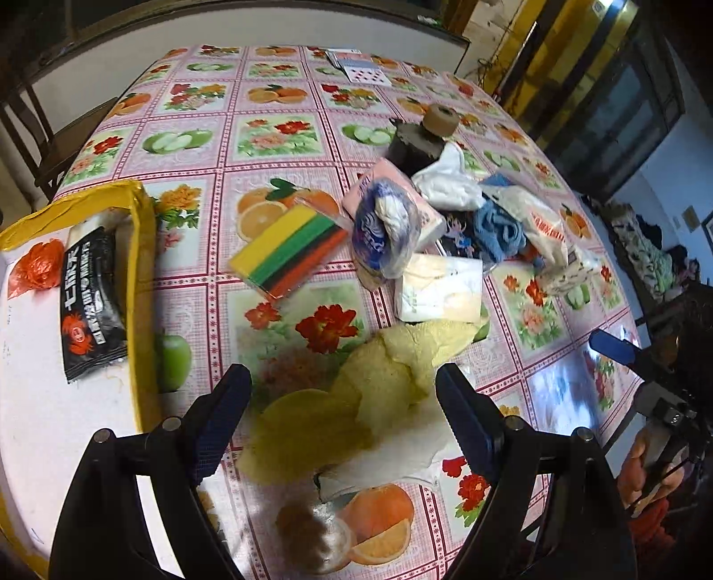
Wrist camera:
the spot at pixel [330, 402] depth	13 cm
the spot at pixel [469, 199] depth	19 cm
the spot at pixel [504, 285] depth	25 cm
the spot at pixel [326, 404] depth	13 cm
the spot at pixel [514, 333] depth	23 cm
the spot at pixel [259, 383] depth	17 cm
